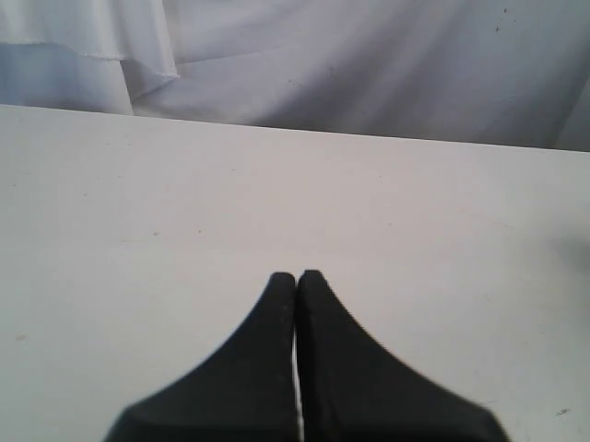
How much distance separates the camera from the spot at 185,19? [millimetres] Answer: 826 mm
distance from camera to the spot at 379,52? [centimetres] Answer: 82.2 cm
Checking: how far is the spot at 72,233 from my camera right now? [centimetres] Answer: 45.3 cm
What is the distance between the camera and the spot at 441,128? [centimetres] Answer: 90.3 cm
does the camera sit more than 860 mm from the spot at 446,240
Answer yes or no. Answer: no
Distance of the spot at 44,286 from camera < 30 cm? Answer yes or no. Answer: no
